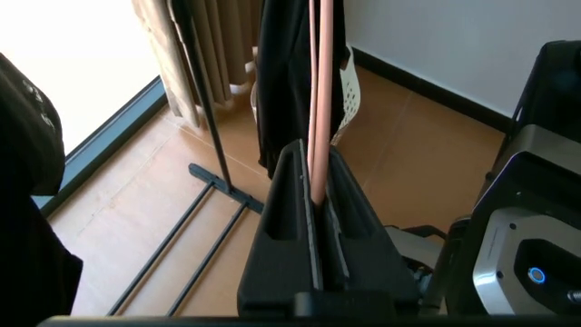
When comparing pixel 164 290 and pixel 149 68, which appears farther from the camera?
pixel 149 68

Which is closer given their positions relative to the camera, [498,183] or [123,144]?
[498,183]

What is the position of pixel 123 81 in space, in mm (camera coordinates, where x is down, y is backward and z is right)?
(-381, -1309, -723)

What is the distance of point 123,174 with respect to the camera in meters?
1.24

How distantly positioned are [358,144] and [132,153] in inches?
39.89

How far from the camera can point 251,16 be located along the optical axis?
1.26 metres

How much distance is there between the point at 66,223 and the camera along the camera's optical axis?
44.57 inches

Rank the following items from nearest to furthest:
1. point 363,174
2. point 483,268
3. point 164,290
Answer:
point 483,268 → point 164,290 → point 363,174

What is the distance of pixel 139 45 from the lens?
1.30m

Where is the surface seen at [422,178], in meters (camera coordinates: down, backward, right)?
(0.054, -1.294, 0.605)

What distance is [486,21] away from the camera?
1134 mm

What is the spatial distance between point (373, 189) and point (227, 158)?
2.130 feet

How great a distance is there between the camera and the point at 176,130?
1.37m

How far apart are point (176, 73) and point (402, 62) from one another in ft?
3.51

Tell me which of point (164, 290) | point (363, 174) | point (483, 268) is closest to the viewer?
point (483, 268)

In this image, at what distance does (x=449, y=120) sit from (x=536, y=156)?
4.070 feet

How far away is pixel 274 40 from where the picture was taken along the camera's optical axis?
1.789 ft

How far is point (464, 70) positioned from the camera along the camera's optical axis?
131.5 centimetres

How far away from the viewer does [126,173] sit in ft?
4.09

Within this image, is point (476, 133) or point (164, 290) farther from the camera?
point (476, 133)

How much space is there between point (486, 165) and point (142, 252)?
1.51 m

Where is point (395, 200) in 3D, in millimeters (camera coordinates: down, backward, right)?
(144, -1240, 463)

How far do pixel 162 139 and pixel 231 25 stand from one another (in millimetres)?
581
